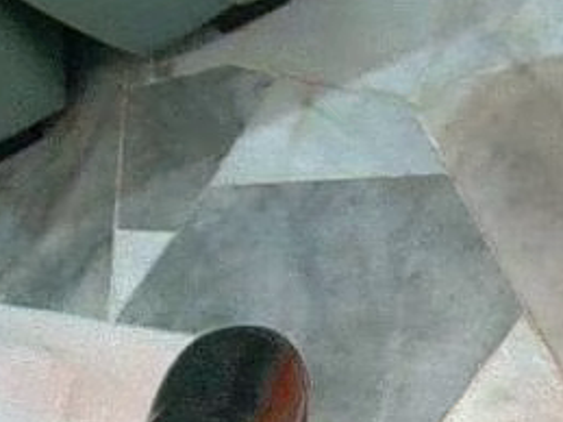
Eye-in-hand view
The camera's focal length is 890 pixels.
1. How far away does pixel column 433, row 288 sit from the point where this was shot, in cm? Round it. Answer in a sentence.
The z-distance from the camera to pixel column 433, row 288 is 92 cm.
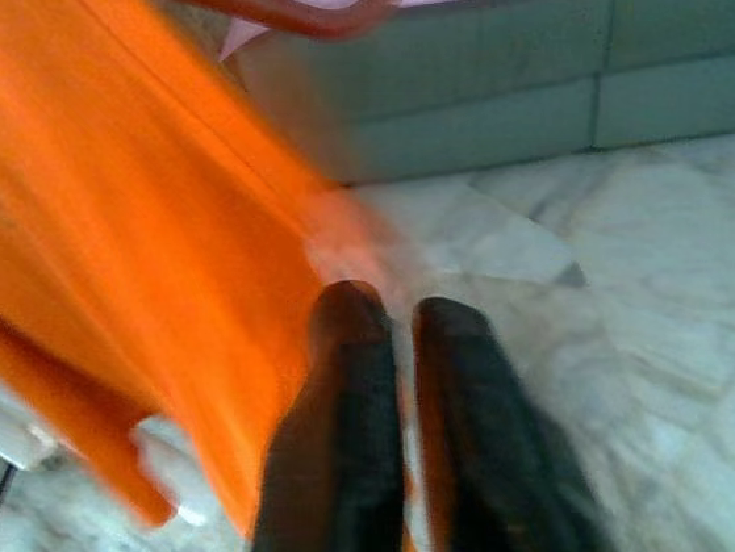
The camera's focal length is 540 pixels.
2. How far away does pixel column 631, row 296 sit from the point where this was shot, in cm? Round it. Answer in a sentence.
The z-distance from the camera to pixel column 631, row 296 is 86 cm.
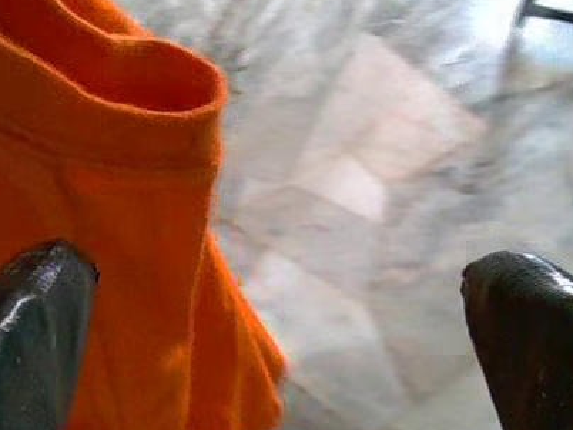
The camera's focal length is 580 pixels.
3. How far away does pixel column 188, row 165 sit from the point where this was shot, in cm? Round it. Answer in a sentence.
The z-distance from the camera to pixel column 188, row 165 is 10 cm.
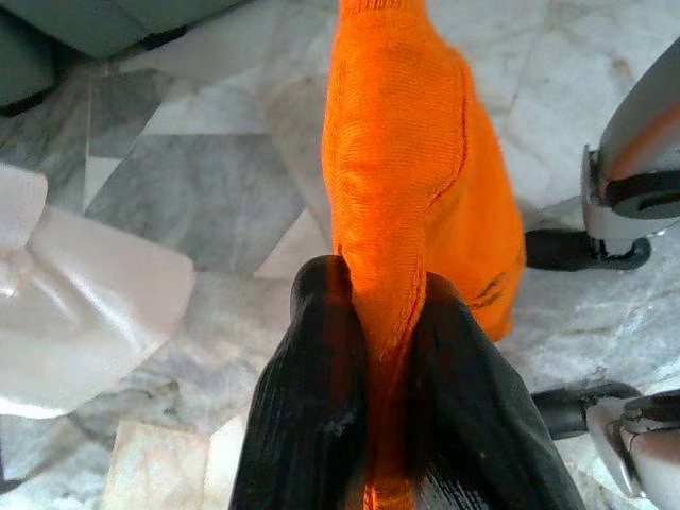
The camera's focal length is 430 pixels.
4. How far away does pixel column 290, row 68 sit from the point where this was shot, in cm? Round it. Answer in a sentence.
The z-distance from the camera to pixel column 290, row 68 is 94 cm.
